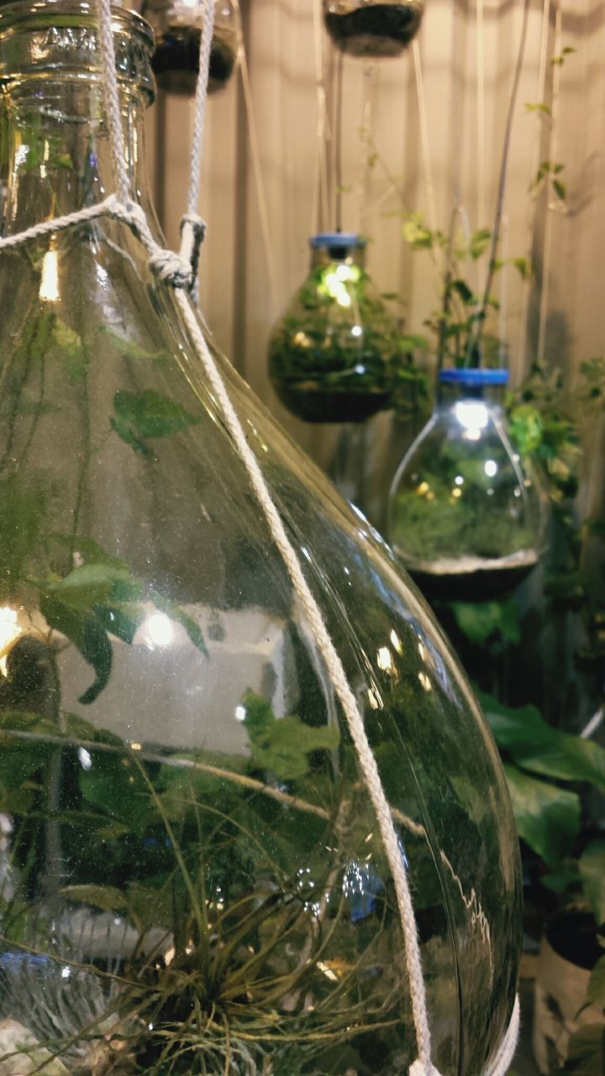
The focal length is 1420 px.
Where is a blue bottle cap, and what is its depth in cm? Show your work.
Location: (474, 377)
Endpoints: (439, 377), (507, 377)
Size in pixels = 507 - 439 = 68 px
True size ≈ 7.8 cm
Depth = focal length * true size / size in pixels = 1420 * 7.8 / 68 = 162.9 cm
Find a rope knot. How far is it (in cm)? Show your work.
Location: (192, 243)
Endpoints: (191, 291), (192, 213)
Size in pixels = sqrt((192 - 191)^2 + (291 - 213)^2) = 78 px
True size ≈ 4.7 cm
Depth = focal length * true size / size in pixels = 1420 * 4.7 / 78 = 85.6 cm
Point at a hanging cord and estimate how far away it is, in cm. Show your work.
Location: (338, 143)
Endpoints: (336, 229), (338, 53)
Size in pixels = sqrt((338 - 336)^2 + (229 - 53)^2) = 176 px
True size ≈ 23.8 cm
Depth = focal length * true size / size in pixels = 1420 * 23.8 / 176 = 192.0 cm
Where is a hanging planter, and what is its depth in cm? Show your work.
Location: (467, 494)
Endpoints: (465, 369), (467, 598)
Size in pixels = sqrt((467 - 465)^2 + (598 - 369)^2) = 229 px
True size ≈ 26.7 cm
Depth = focal length * true size / size in pixels = 1420 * 26.7 / 229 = 165.6 cm
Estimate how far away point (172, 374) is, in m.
0.837
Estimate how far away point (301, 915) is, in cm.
80.3
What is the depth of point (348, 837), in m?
0.807
